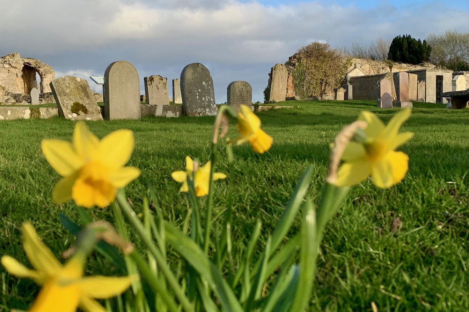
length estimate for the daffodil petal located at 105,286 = 2.5 cm
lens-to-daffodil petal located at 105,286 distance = 26.3 cm
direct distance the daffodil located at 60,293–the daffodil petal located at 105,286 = 2.0 cm
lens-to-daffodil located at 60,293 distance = 26.2 cm
